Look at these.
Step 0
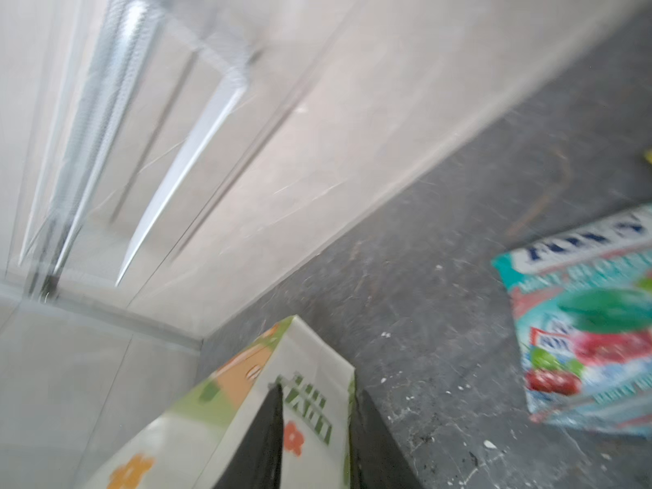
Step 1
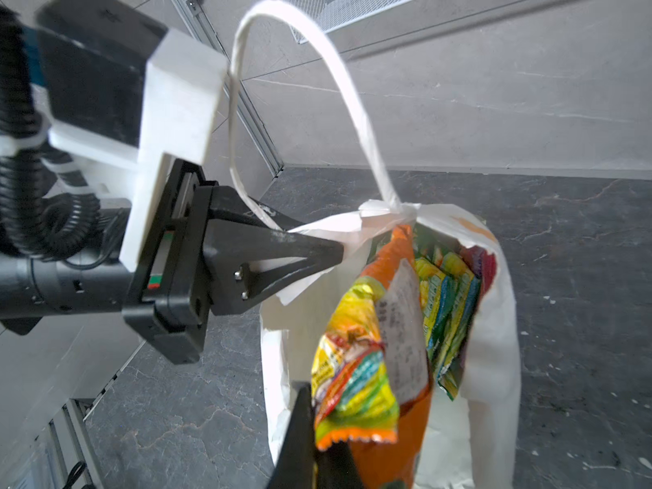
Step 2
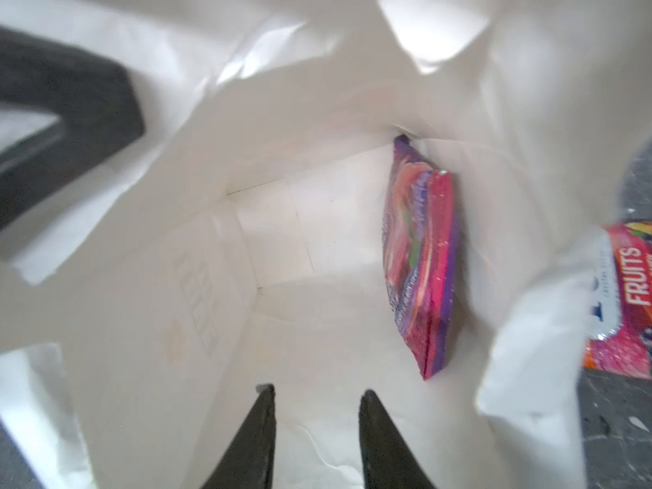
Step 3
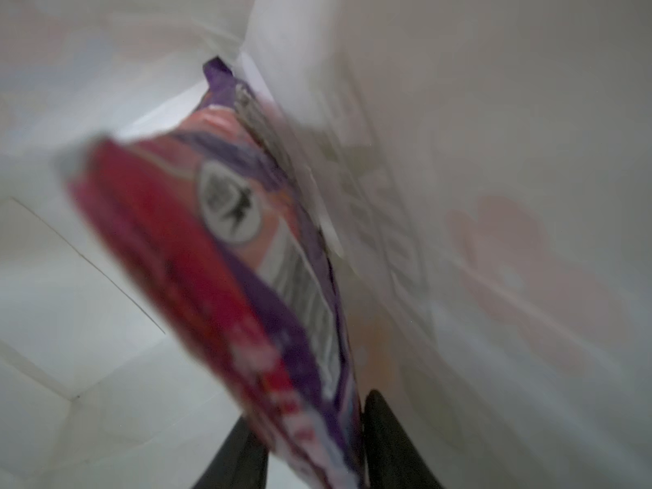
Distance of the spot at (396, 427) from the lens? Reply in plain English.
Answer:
Its depth is about 7.2 centimeters.
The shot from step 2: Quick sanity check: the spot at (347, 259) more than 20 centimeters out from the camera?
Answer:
Yep.
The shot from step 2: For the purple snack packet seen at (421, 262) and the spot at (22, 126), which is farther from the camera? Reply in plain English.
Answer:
I think the purple snack packet seen at (421, 262).
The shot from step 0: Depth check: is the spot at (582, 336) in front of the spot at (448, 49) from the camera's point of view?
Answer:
Yep.
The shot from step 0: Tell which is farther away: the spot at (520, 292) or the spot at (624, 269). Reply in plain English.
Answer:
The spot at (520, 292), by depth.
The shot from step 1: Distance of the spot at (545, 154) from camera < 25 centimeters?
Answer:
Nope.
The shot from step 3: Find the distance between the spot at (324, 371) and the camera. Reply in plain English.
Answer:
Roughly 7.1 centimeters.
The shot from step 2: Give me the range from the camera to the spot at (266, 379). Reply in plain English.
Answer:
Depth: 23.4 centimeters.
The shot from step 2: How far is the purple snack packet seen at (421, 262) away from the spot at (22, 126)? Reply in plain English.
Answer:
Just about 17.2 centimeters.
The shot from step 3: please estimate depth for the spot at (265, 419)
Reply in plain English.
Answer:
6.2 centimeters.
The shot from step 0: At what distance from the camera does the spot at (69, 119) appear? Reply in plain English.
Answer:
Roughly 38.7 centimeters.
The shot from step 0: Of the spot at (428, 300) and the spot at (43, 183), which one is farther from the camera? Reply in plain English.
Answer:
Looks like the spot at (43, 183).
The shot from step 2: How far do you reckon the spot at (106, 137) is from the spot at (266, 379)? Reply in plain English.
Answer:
approx 21.8 centimeters
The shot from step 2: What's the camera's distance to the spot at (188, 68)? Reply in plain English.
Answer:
The camera is 6.3 centimeters from the spot at (188, 68).
